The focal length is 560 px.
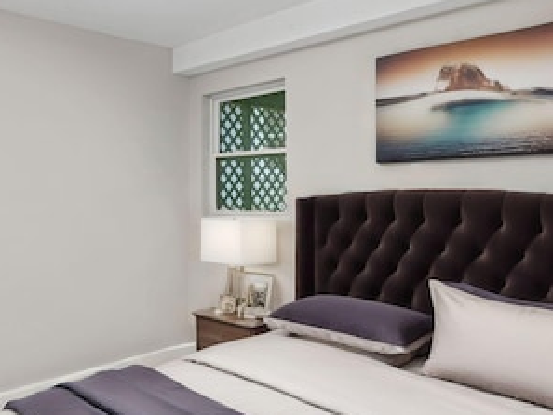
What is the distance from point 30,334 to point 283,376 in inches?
74.9

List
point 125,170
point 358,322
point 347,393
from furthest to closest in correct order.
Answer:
point 125,170 > point 358,322 > point 347,393

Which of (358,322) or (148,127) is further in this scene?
(148,127)

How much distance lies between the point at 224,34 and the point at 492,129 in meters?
1.84

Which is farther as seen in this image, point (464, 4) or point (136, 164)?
point (136, 164)

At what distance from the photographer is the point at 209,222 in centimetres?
350

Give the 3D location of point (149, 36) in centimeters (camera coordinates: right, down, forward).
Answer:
(-89, -119, 373)

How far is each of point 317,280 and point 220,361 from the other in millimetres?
1027

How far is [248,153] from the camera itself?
3976 mm

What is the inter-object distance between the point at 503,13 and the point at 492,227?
1.01 meters

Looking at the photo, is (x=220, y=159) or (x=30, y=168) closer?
(x=30, y=168)

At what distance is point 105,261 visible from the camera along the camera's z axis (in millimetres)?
3686

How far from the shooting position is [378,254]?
300 cm

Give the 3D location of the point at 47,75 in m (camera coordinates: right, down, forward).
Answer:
(-1.46, -0.84, 3.32)

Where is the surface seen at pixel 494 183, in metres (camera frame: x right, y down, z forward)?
(1.01, -0.12, 2.79)

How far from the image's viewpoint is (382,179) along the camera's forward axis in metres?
3.15

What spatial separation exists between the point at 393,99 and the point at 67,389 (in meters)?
2.15

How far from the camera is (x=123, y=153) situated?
3.79 metres

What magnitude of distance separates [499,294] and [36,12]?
292 centimetres

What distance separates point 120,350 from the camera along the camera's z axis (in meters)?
3.82

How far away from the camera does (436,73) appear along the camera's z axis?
2.92m

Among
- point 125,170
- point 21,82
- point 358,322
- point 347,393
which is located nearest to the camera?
point 347,393

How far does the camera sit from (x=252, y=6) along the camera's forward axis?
3.23 m
